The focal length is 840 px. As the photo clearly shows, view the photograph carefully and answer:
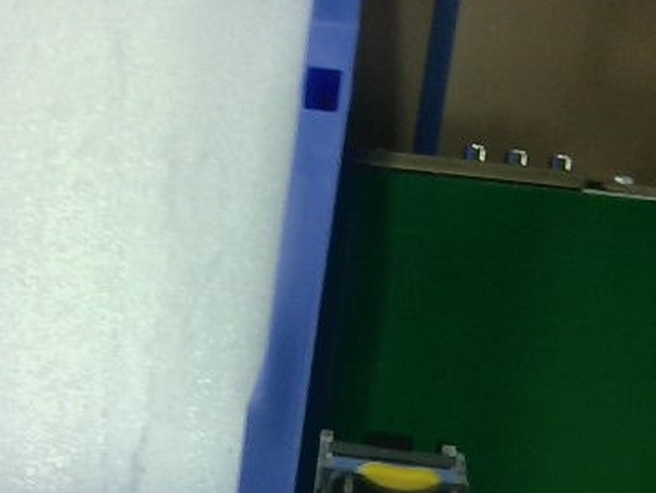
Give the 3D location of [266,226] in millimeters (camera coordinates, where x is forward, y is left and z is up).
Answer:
(313, 23, 7)

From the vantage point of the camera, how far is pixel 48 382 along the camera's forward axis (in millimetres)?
319

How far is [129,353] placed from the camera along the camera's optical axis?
0.32 metres

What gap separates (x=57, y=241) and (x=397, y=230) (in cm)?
12.9

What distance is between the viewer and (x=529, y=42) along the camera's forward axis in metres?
0.34

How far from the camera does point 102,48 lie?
305 millimetres

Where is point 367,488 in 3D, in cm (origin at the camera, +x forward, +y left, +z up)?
(15.7, -0.7, -4.5)

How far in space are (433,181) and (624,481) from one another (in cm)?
12.1

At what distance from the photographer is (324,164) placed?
0.20 metres

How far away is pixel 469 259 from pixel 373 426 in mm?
64

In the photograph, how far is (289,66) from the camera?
30.5 centimetres

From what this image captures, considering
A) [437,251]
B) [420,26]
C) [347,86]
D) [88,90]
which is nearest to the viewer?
[347,86]

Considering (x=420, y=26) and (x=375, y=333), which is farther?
(x=420, y=26)

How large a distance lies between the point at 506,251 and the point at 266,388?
10.2 cm

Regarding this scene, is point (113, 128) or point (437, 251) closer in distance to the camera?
point (437, 251)

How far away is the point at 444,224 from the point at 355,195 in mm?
30

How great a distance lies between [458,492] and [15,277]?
215 millimetres

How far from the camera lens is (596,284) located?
0.907 ft

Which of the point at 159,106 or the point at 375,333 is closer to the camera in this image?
the point at 375,333

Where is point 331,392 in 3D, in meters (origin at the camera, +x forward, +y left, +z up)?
(0.279, -0.001, -0.048)

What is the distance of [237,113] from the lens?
1.009 ft

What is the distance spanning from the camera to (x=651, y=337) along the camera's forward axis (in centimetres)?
27.9

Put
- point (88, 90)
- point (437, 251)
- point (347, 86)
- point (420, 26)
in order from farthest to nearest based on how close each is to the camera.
point (420, 26) → point (88, 90) → point (437, 251) → point (347, 86)
